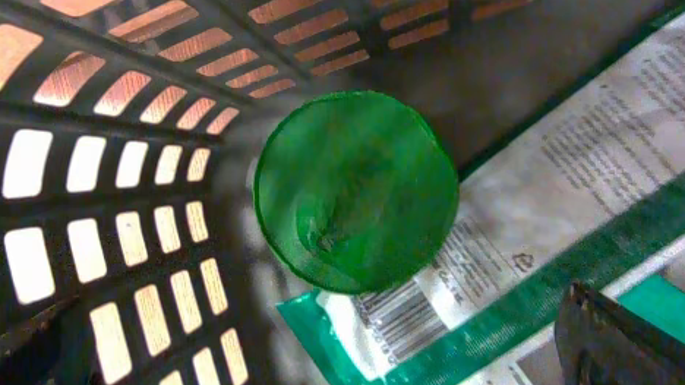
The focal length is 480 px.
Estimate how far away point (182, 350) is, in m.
0.196
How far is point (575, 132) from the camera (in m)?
0.202
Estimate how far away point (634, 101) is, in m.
0.196
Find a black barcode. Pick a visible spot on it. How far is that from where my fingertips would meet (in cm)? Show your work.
Where the fingertips would meet: at (309, 321), depth ≈ 9.5 cm
Black barcode: at (406, 325), depth ≈ 21.1 cm
Forward = object depth − fingertip depth = 21.1 − 9.5 = 11.6 cm
Right of the fingertips ≈ 4.2 cm
Down from the fingertips ≈ 4.3 cm
Distance = √(forward² + right² + down²) = √(11.6² + 4.2² + 4.3²) = 13.1 cm
